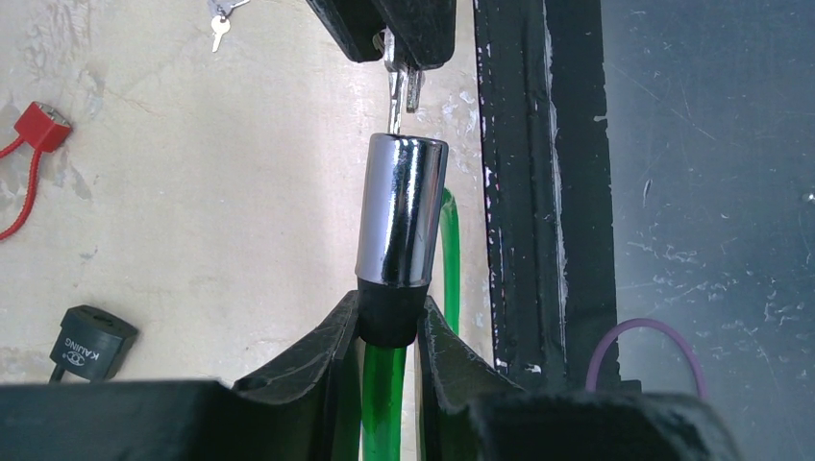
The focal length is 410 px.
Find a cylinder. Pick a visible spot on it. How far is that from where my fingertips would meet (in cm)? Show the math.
Where the fingertips would meet: pixel (391, 302), depth ≈ 14.8 cm
Cylinder: pixel (406, 157), depth ≈ 10.4 cm
Forward = object depth − fingertip depth = 10.4 − 14.8 = -4.4 cm
Right of the fingertips ≈ 0.6 cm
Down from the fingertips ≈ -4.3 cm
Total distance = √(forward² + right² + down²) = √((-4.4)² + 0.6² + (-4.3)²) = 6.2 cm
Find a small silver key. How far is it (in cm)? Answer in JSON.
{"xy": [222, 26], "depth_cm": 37.8}
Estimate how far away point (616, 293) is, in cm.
36.5
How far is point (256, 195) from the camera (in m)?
0.375
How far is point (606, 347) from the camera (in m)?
0.363
